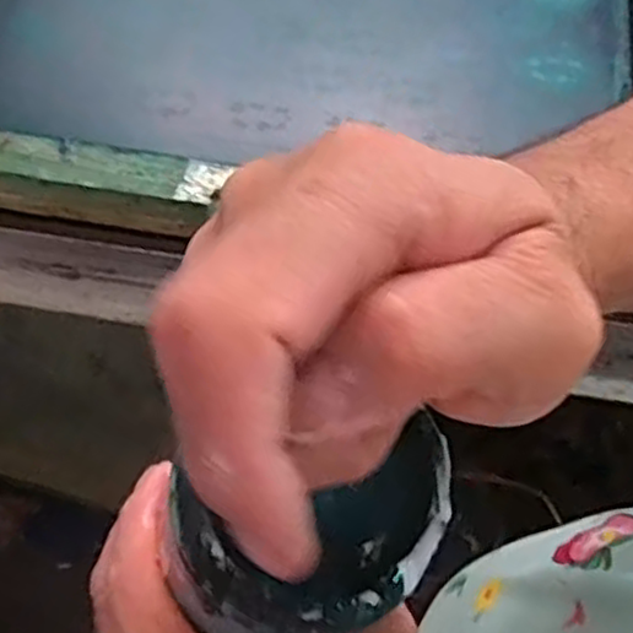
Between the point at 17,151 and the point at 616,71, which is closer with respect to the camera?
the point at 17,151

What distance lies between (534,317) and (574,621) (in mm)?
213

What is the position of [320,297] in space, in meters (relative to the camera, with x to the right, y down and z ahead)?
(0.001, -0.003, 0.138)

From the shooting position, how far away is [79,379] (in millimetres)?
1345

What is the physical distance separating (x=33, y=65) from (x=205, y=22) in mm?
148

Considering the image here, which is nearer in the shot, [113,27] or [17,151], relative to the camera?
[17,151]

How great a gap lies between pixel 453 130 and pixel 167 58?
0.243 m

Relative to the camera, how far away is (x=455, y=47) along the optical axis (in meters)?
0.728

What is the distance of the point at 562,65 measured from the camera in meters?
0.714

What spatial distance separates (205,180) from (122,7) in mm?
250

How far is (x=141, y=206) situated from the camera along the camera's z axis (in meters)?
0.582

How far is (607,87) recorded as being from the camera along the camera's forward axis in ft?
2.285

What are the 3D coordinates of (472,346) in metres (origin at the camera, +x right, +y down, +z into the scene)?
(0.028, 0.005, 0.150)

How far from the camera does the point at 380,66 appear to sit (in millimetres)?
712

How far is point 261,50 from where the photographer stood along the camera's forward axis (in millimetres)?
709

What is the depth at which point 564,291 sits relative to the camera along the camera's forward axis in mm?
161

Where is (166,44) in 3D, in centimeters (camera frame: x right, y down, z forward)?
(-12.7, -22.9, 71.0)

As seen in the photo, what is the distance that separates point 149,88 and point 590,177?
0.519m

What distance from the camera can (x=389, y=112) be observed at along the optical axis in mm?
680

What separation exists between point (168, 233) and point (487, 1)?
383 millimetres
